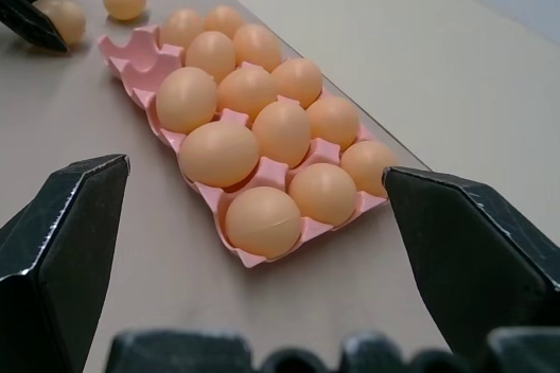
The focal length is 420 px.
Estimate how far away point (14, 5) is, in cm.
32.6
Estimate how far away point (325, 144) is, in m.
0.277
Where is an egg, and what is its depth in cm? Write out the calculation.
Location: (262, 219)
Opposite edges: (228, 209), (300, 233)
Size in pixels = √((300 - 228)² + (233 - 209)²) = 76 px
Real size ≈ 4.0 cm
Distance from the camera = focal length × real size / size in pixels = 420 × 4.0 / 76 = 22.1 cm
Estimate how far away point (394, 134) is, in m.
0.350
